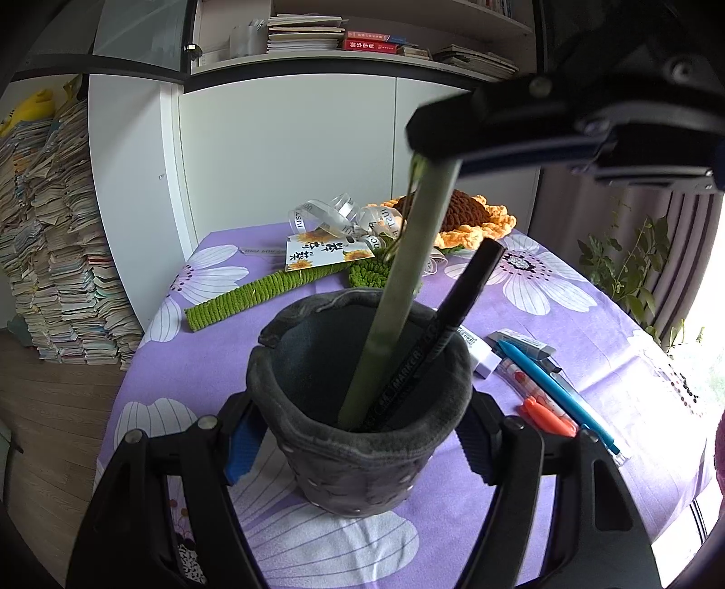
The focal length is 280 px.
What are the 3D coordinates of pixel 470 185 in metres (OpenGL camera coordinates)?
(0.312, 0.326, -0.728)

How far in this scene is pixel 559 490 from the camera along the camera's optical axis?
0.052m

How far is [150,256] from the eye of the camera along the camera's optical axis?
54.2 centimetres

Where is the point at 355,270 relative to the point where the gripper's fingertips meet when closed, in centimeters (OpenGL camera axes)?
(-1.0, 6.3, -17.1)

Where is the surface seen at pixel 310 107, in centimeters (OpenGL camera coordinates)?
(-12.3, 43.0, -52.1)

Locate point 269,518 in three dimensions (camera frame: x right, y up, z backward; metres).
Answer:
(-0.051, -0.119, -0.107)

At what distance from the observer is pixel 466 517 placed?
10.9 cm

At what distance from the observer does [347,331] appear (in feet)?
0.375

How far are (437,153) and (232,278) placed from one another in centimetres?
30.5

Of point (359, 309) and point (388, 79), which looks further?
point (388, 79)

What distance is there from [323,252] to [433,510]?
25.9 centimetres

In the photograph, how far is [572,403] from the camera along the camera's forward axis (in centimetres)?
15.0

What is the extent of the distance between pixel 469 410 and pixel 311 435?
0.183ft

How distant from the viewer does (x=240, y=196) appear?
1.963ft

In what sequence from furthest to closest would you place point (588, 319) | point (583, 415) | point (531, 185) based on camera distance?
point (531, 185) > point (588, 319) > point (583, 415)

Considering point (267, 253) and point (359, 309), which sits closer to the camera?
point (359, 309)

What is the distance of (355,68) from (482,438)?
28.77 inches

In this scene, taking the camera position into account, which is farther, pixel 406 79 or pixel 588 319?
pixel 406 79

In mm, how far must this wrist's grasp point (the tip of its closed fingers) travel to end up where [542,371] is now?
146

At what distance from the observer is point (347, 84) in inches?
19.94

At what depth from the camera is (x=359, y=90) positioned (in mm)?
522

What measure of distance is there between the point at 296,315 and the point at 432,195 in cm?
6.3

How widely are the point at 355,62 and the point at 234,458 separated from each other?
0.744 meters

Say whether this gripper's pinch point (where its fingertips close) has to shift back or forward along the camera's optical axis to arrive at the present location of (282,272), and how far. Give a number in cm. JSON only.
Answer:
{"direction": "forward", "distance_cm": 13.8}

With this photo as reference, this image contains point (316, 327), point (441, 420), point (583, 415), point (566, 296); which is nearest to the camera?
point (441, 420)

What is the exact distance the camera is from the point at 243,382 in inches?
7.34

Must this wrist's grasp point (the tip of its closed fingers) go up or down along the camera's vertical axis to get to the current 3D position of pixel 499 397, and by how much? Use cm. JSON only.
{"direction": "down", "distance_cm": 4.0}
